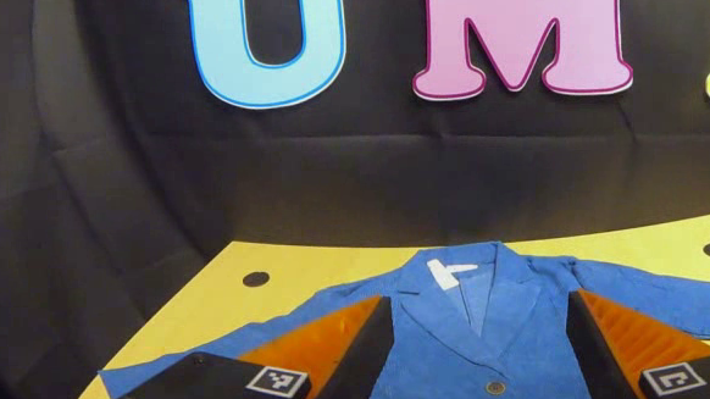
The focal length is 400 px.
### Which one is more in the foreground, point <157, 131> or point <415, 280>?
point <415, 280>

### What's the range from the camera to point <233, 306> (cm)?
64.7

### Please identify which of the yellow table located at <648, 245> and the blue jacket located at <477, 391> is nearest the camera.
blue jacket

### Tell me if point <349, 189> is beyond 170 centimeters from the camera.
No

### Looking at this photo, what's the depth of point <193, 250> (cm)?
100.6

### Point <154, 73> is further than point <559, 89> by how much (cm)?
20.9

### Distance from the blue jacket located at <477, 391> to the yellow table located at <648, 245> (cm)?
45.7

